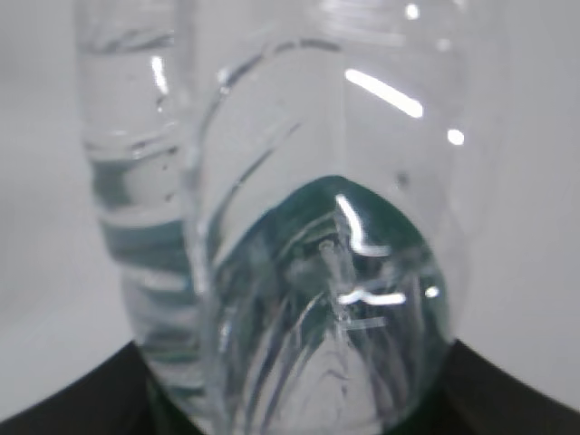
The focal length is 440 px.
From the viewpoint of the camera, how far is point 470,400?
0.066 m

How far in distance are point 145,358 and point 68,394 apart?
0.048 ft

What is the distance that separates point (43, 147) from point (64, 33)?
6.2 cm

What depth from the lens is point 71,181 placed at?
25.7 cm

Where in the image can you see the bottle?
[317,227]

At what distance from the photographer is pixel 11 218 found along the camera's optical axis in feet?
0.719

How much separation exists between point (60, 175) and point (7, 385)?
111mm

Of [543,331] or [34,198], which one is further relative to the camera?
[543,331]

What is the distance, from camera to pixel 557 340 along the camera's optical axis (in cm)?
31.1

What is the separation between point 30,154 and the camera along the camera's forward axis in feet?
0.748

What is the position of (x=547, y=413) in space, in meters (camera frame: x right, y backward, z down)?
(0.035, -0.062, 0.029)

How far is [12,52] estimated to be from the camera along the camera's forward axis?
8.32 inches

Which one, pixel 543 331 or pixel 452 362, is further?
pixel 543 331

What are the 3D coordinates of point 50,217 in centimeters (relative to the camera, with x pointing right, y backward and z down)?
(-13.2, -24.4, 0.9)

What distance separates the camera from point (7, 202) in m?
0.216

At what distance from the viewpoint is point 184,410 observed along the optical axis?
88 millimetres

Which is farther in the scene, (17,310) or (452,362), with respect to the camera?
(17,310)
